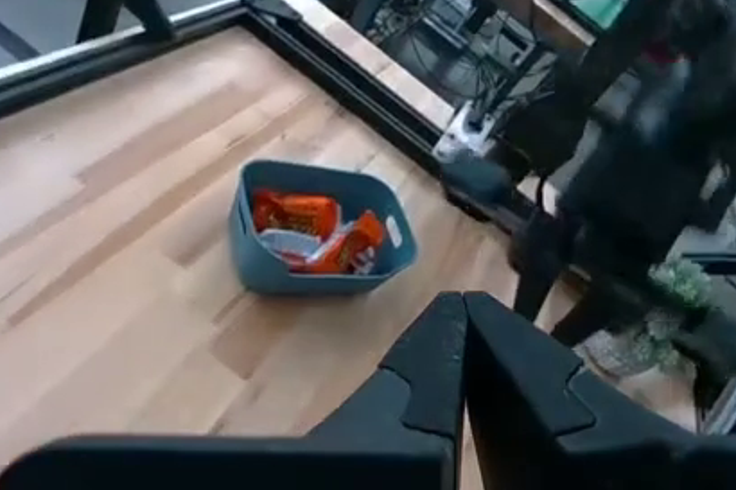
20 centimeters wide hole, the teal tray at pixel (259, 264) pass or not Yes.
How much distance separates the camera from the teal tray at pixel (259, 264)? 44.6 centimeters.
